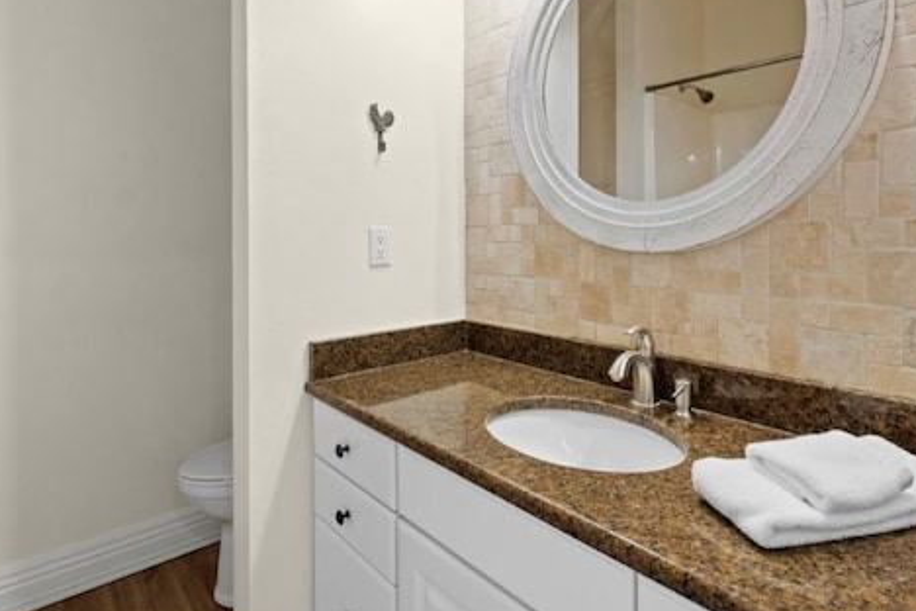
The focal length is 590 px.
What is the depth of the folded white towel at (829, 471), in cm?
77.7
